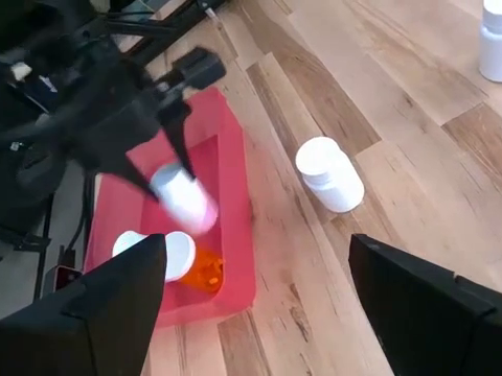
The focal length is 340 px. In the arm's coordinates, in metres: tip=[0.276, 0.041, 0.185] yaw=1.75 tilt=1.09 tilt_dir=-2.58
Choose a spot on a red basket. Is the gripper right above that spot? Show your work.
Red basket: at (126, 212)
Going straight down, the gripper lands at: (404, 342)
Error right in the image ~ -0.286 m
Error up in the image ~ 0.181 m
Image right, in the arm's axes = (cos(yaw), sin(yaw)) = (cos(1.75), sin(1.75)) = (-0.178, 0.984)
Image up, in the arm's axes = (-sin(yaw), cos(yaw)) = (-0.984, -0.178)
Move = error right * image right + error up * image up = -0.286 * (-0.178, 0.984) + 0.181 * (-0.984, -0.178) = (-0.127, -0.314) m
Target = tip + move = (0.276, 0.041) + (-0.127, -0.314) = (0.149, -0.273) m
Distance to move = sqrt((-0.127)**2 + (-0.314)**2) = 0.339 m
Lined up (within 0.02 m)? 0.339 >= 0.02, so no
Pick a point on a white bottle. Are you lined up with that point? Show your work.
White bottle: at (333, 181)
Going straight down, the gripper lands at: (404, 342)
Error right in the image ~ -0.011 m
Error up in the image ~ 0.112 m
Image right, in the arm's axes = (cos(yaw), sin(yaw)) = (cos(1.75), sin(1.75)) = (-0.178, 0.984)
Image up, in the arm's axes = (-sin(yaw), cos(yaw)) = (-0.984, -0.178)
Move = error right * image right + error up * image up = -0.011 * (-0.178, 0.984) + 0.112 * (-0.984, -0.178) = (-0.108, -0.031) m
Target = tip + move = (0.276, 0.041) + (-0.108, -0.031) = (0.168, 0.010) m
Distance to move = sqrt((-0.108)**2 + (-0.031)**2) = 0.112 m
Lined up (within 0.02 m)? 0.112 >= 0.02, so no
